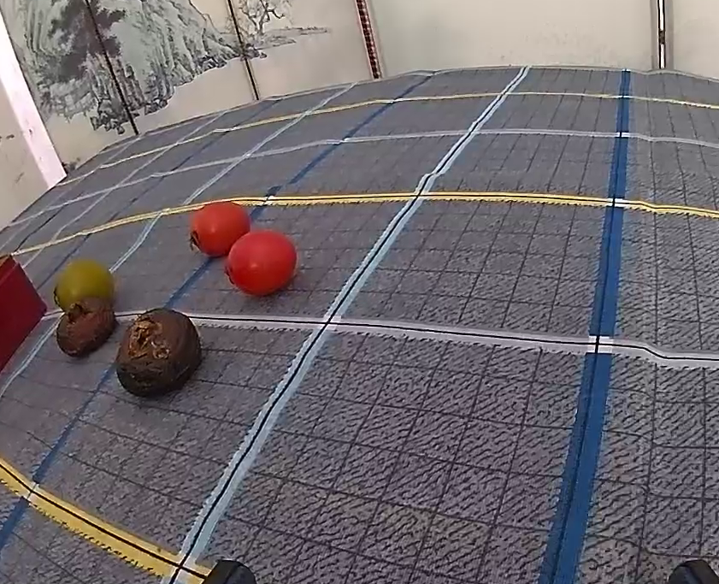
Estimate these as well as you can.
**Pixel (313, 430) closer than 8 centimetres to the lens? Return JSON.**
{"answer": false}

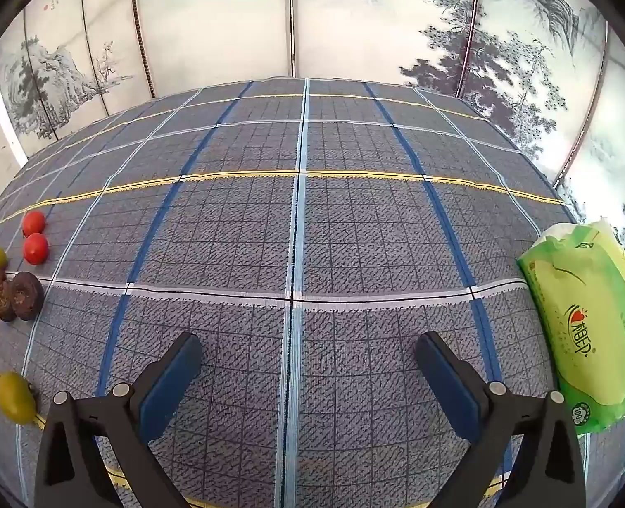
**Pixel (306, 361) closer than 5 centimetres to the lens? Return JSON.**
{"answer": false}

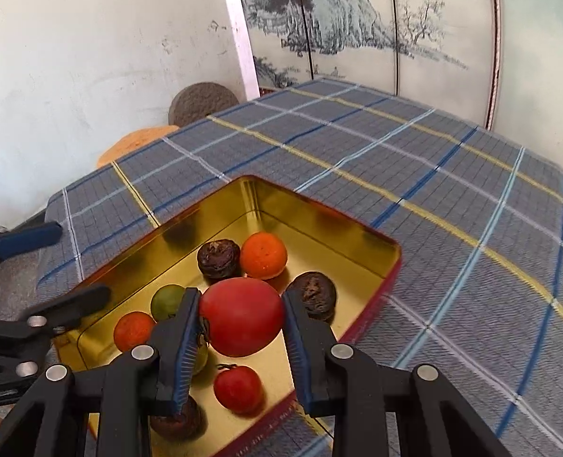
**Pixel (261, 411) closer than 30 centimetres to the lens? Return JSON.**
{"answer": true}

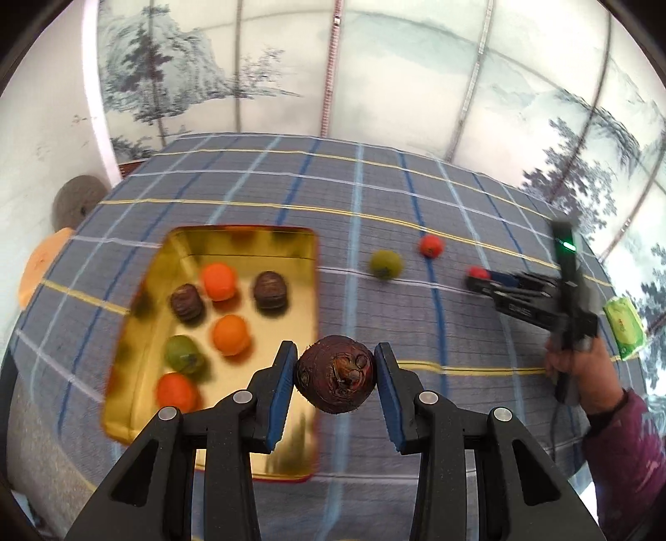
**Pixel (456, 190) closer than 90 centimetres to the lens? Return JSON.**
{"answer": true}

